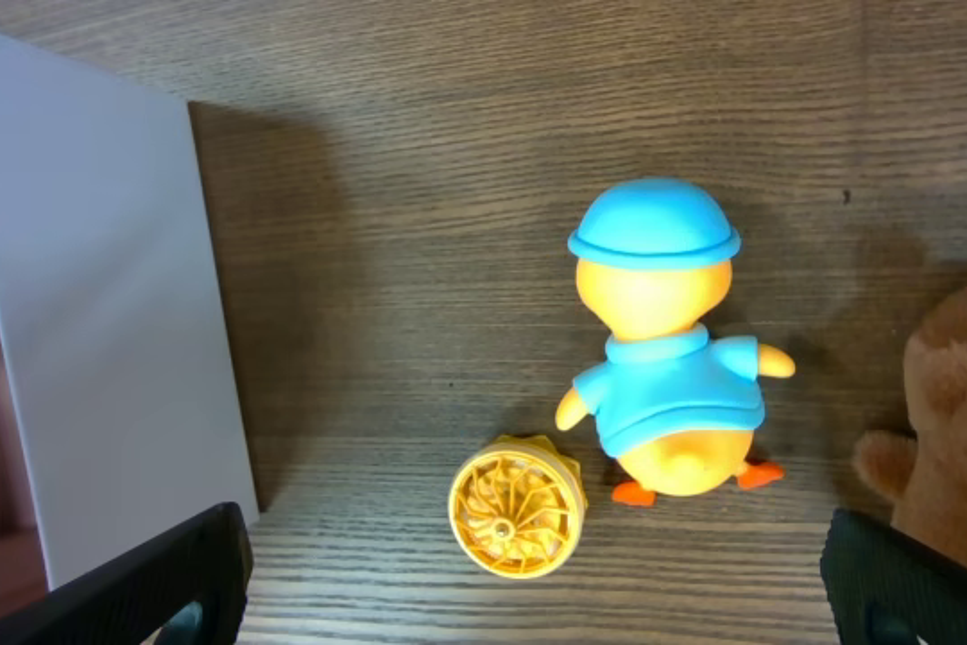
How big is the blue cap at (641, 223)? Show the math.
Actual span ≈ 4.5 cm
Edges: (581, 223), (727, 223)
Span in pixels = 727 - 581 = 146 px
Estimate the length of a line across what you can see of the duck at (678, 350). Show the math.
Actual span ≈ 9.6 cm
Edges: (668, 495), (691, 184)
Span in pixels = √((691 - 668)² + (495 - 184)²) = 312 px
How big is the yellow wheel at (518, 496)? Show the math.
Actual span ≈ 5.1 cm
Edges: (518, 439), (518, 577)
Span in pixels = 577 - 439 = 138 px
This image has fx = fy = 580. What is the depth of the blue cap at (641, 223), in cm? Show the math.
Distance from the camera = focal length × actual span / span in pixels = 580 × 4.5 / 146 = 17.9 cm
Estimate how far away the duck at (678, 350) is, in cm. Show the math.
Distance from the camera = focal length × actual span / span in pixels = 580 × 9.6 / 312 = 17.8 cm
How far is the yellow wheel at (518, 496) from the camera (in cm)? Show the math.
Distance from the camera = focal length × actual span / span in pixels = 580 × 5.1 / 138 = 21.4 cm
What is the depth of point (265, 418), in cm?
25.9
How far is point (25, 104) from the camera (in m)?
0.183
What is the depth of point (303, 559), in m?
0.261
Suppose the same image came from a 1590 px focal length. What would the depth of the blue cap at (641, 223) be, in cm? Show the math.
Distance from the camera = focal length × actual span / span in pixels = 1590 × 4.5 / 146 = 49.0 cm
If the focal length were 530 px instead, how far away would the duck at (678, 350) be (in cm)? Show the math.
Distance from the camera = focal length × actual span / span in pixels = 530 × 9.6 / 312 = 16.3 cm
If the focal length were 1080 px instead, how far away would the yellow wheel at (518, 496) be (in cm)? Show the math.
Distance from the camera = focal length × actual span / span in pixels = 1080 × 5.1 / 138 = 39.9 cm
